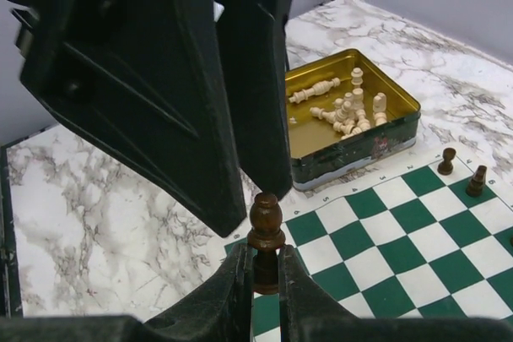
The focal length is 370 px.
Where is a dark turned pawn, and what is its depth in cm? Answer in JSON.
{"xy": [267, 238], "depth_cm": 13.9}
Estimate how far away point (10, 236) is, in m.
0.482
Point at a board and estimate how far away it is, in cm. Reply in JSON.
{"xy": [408, 253], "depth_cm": 37.2}
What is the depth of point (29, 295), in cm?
41.8
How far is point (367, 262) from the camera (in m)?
0.373
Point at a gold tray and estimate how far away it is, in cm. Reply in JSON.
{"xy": [311, 134], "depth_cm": 50.2}
